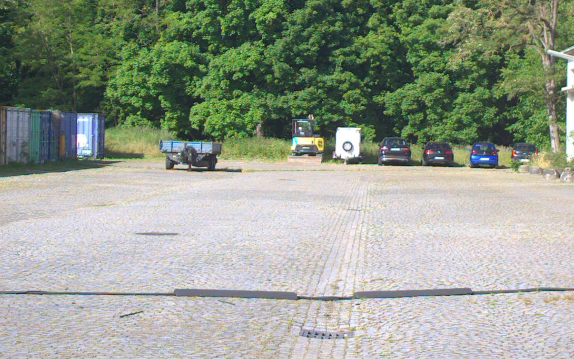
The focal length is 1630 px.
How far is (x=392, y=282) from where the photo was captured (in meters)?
18.3

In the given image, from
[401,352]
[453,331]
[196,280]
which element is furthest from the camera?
[196,280]

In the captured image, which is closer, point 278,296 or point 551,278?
point 278,296

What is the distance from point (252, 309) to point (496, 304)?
92.9 inches

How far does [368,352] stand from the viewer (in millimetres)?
12421

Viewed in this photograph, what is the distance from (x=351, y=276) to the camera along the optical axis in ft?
62.8

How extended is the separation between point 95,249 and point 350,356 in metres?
10.2

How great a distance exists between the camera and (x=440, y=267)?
20.1 metres

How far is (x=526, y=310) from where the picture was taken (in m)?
15.1

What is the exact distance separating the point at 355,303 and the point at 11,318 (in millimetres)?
3811

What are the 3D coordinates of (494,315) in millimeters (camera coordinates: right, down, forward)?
(1860, 1212, 14658)

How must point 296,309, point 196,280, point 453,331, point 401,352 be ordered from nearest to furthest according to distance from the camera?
point 401,352 < point 453,331 < point 296,309 < point 196,280

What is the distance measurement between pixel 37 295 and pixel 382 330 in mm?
3524

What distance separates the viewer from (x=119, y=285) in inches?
661

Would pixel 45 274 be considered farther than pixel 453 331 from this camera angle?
Yes

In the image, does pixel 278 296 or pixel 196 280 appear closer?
pixel 278 296

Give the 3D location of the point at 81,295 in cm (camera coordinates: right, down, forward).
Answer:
(-198, 111, 1568)

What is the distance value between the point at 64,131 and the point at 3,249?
55.1 meters

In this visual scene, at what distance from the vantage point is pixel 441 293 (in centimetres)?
1636

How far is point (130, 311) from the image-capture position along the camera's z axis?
1452 centimetres

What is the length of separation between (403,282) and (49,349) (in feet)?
23.2

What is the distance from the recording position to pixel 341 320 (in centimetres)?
1489

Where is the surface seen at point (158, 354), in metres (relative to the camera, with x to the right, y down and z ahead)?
(-0.92, 1.25, 11.77)
